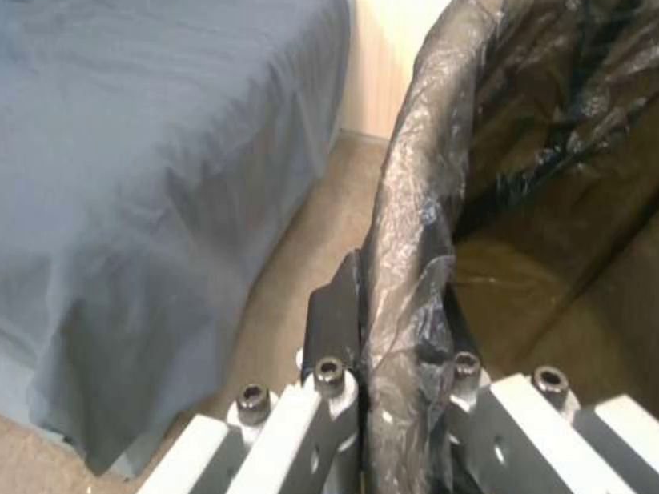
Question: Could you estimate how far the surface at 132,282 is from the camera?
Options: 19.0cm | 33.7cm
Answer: 33.7cm

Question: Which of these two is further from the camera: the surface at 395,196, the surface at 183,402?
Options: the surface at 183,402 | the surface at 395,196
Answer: the surface at 183,402

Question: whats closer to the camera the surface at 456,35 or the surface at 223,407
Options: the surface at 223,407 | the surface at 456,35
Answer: the surface at 456,35

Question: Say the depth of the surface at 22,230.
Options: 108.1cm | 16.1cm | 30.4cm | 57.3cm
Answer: 30.4cm

